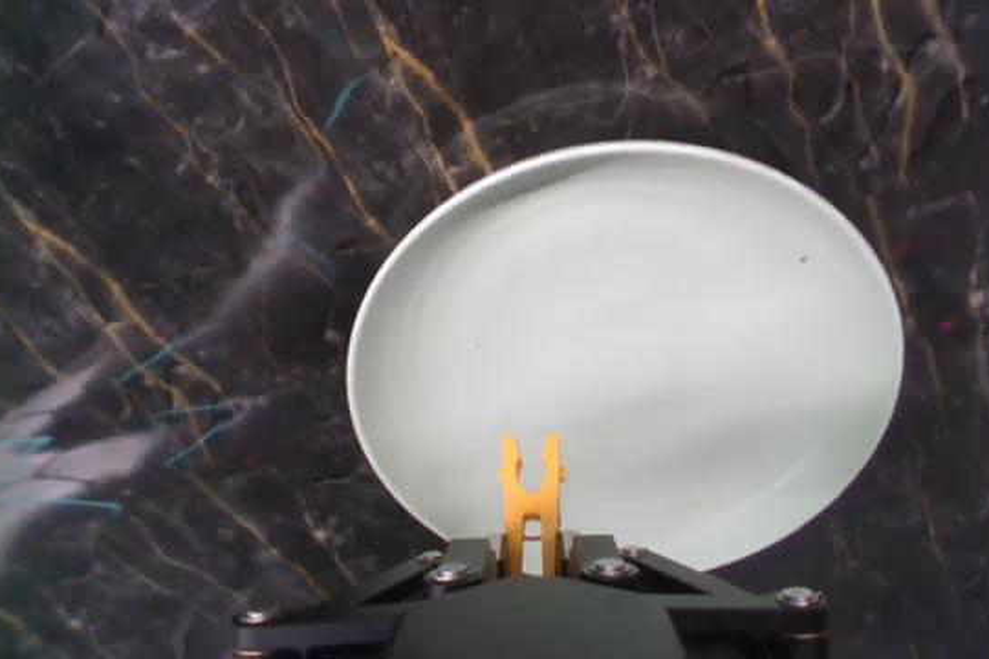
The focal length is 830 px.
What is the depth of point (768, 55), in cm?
26.2
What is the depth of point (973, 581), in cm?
39.7
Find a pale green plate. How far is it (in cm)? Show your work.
Pixel: (689, 313)
Opposite edges: (358, 314), (899, 383)
Size in the image = √((899 − 358)² + (383 − 314)²) = 545 px
True size ≈ 19.1 cm
Depth = focal length × true size / size in the image = 830 × 19.1 / 545 = 29.1 cm
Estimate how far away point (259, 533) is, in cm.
37.7
